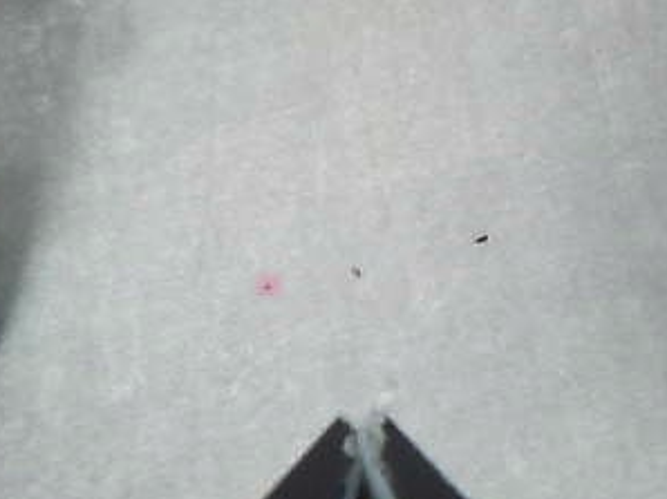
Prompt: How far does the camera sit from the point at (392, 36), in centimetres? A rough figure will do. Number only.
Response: 44

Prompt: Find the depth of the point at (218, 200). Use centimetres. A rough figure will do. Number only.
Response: 43

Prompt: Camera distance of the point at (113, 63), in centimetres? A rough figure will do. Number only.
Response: 46

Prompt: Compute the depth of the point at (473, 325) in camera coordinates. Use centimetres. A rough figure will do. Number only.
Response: 39

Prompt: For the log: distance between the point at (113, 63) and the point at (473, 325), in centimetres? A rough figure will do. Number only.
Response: 21

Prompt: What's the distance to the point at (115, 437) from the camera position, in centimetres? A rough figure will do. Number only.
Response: 40

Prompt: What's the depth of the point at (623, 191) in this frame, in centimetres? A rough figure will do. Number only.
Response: 40

